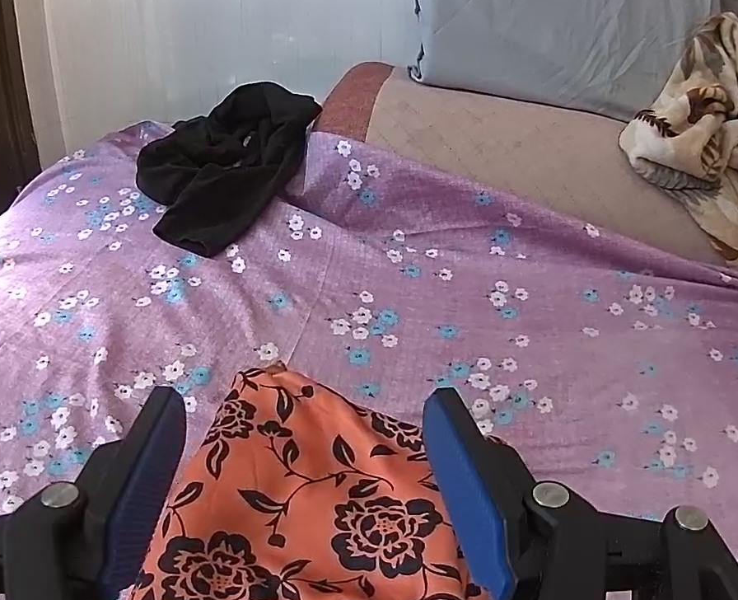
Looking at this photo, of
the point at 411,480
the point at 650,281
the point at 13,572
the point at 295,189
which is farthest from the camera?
the point at 295,189

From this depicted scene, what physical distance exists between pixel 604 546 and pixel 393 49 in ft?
3.23

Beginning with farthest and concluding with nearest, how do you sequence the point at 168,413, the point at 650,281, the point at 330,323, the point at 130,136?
the point at 130,136 → the point at 650,281 → the point at 330,323 → the point at 168,413

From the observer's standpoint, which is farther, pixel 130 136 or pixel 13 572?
pixel 130 136

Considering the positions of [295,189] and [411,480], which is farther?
[295,189]

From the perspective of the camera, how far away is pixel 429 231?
75.2 cm

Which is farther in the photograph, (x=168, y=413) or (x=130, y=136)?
(x=130, y=136)

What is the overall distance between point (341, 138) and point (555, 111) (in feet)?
1.18

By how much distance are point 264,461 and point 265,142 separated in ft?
1.94

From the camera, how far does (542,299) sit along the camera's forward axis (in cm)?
65.9

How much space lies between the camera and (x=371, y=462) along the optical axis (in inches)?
15.39

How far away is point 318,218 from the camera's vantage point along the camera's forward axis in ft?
2.44

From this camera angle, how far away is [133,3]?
92.4cm

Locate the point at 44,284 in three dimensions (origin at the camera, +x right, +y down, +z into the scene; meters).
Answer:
(-0.443, -0.014, 0.590)

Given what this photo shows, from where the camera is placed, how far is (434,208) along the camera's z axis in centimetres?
73.9

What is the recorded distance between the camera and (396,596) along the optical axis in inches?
11.33

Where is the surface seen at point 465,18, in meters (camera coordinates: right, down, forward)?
(0.174, -0.456, 0.732)

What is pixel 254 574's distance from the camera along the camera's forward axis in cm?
29.4

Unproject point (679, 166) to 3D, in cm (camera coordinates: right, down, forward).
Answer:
(47.0, -18.4, 63.0)

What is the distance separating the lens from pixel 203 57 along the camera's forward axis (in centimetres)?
98.3

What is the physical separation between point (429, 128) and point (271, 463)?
0.56 m

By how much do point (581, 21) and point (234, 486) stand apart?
2.705ft

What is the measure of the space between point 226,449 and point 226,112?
0.67 meters
